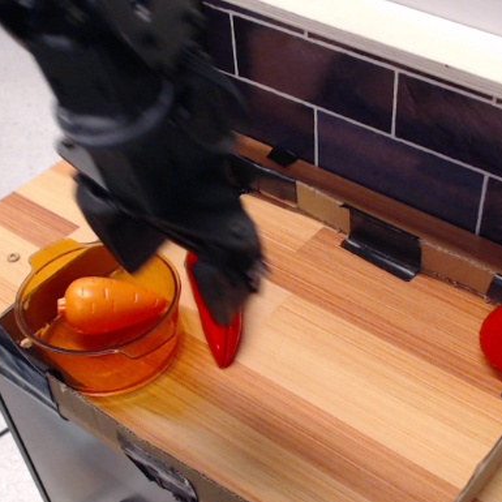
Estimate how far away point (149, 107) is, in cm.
26.0
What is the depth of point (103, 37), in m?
0.229
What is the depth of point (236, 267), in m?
0.302
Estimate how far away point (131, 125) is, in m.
0.257
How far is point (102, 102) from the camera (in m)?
0.251
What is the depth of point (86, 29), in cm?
23.2
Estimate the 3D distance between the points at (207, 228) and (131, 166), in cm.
3.6
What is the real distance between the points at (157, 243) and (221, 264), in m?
0.079
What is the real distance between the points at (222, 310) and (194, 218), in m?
0.045
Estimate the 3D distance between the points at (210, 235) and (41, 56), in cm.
8.2
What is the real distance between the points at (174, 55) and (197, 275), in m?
0.086
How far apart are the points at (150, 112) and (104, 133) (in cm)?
1.6
